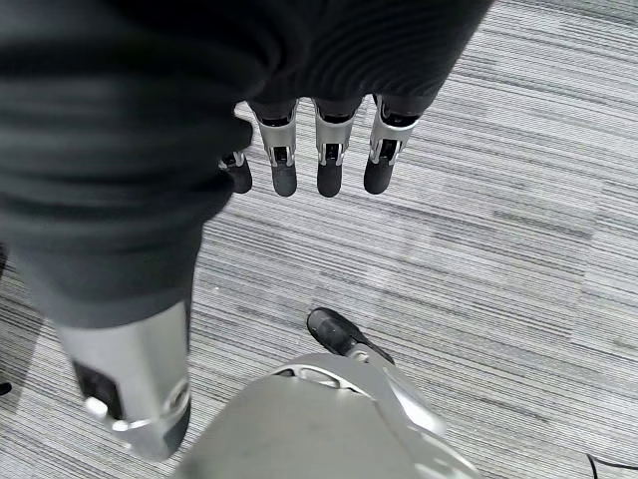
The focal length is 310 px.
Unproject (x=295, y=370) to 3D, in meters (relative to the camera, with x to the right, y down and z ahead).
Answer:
(-0.004, 0.075, 0.203)

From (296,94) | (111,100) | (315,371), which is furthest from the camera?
(315,371)

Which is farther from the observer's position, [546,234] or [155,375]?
[546,234]

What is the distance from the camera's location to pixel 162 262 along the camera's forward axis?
61 millimetres

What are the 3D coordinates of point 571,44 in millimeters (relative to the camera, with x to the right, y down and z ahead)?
(509, -396, 578)

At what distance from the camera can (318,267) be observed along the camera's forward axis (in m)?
0.59

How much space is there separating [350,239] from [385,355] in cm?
21.6

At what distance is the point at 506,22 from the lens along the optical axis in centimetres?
59.8

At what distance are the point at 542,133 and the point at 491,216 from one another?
17.9 cm

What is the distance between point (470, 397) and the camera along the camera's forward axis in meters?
0.53

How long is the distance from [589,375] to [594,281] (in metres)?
0.16

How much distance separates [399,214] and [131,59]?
58.0cm

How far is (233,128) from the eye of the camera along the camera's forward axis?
0.07 metres

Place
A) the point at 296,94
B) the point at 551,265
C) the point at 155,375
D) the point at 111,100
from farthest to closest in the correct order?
1. the point at 551,265
2. the point at 296,94
3. the point at 155,375
4. the point at 111,100

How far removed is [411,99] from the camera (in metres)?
0.11

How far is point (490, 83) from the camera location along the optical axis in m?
0.59

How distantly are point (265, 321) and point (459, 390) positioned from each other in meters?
0.36

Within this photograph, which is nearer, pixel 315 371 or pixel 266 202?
pixel 315 371

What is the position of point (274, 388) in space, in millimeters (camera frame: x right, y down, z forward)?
(-15, 73, 172)

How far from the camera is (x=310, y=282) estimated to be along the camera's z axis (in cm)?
59.0

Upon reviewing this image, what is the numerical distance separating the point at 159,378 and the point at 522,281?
62.8 centimetres

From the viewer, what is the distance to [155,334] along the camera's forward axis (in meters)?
0.07
